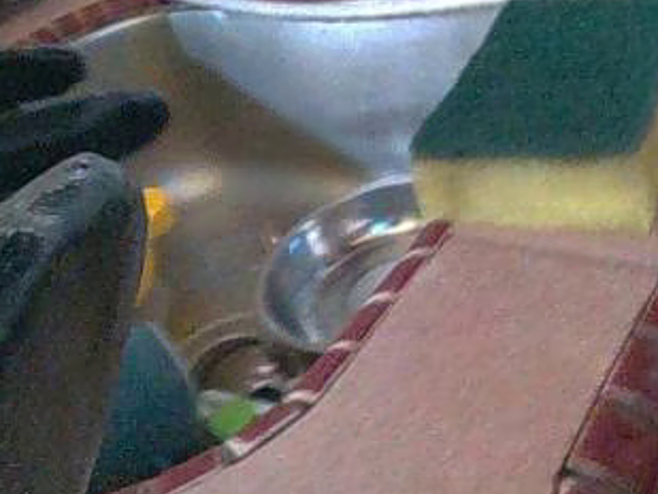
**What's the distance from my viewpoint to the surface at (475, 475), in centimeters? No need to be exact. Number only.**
18

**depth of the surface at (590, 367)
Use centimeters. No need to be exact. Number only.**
19

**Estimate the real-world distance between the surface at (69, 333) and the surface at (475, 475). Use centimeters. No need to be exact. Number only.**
12

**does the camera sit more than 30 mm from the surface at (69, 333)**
Yep

